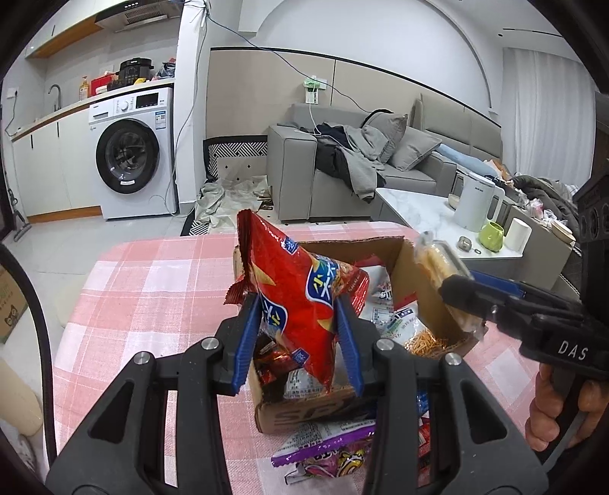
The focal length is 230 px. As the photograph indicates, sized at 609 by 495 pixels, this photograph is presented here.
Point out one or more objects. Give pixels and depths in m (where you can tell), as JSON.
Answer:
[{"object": "worktop", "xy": [152, 282], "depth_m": 0.404}, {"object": "purple snack bag", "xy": [328, 442]}, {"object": "open cardboard box", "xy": [415, 282], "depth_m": 0.333}, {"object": "washing machine", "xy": [129, 152], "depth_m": 1.644}, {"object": "marble coffee table", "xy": [423, 209], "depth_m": 1.296}, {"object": "red chip bag", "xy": [301, 282], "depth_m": 0.115}]

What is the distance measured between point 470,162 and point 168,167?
11.436 ft

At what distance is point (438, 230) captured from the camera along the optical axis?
3.487 ft

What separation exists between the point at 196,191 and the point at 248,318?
223.1cm

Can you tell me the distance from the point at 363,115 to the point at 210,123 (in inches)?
70.82

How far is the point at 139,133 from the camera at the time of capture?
150.7cm

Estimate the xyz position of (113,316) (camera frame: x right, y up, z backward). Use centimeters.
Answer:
(-33.9, -14.2, -31.2)

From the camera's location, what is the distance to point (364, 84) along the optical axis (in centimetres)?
236.7

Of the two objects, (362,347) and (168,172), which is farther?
(168,172)

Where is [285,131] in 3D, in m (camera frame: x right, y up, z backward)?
(-0.121, 1.004, -2.022)

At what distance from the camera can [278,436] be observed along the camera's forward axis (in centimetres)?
20.6

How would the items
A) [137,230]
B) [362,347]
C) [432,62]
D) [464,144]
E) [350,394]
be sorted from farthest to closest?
[464,144] → [432,62] → [137,230] → [350,394] → [362,347]

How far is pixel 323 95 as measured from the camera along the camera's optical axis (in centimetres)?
239.0

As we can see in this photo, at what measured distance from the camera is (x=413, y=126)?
2.726m

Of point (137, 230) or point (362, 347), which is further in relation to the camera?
point (137, 230)

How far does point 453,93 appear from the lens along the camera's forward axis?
2.520 m

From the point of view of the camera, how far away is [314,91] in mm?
2334

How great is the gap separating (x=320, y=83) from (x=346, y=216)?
5.294ft
